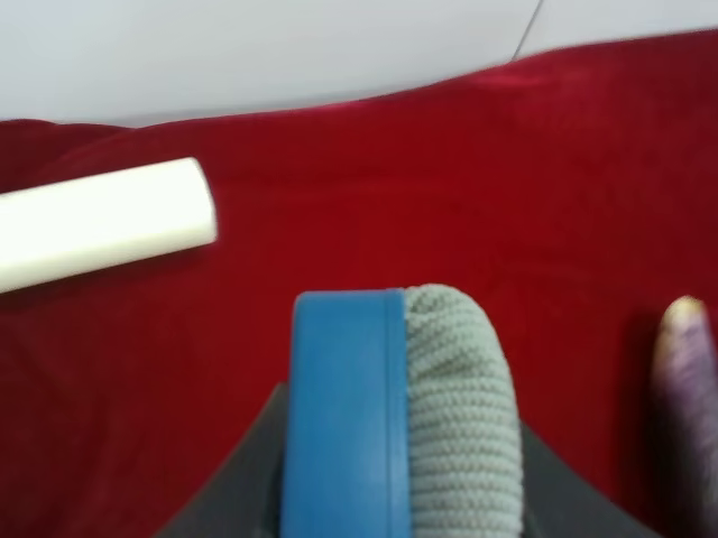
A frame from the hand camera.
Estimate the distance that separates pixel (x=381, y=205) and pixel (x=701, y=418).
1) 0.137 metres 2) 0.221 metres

2)

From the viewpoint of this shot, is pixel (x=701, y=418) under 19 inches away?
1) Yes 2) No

1)

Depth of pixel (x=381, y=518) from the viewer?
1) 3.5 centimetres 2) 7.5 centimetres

2)

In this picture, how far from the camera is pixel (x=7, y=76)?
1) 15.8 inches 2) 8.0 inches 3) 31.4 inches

1)

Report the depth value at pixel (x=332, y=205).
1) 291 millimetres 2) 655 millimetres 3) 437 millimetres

3)

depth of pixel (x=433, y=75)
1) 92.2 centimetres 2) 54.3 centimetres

2)

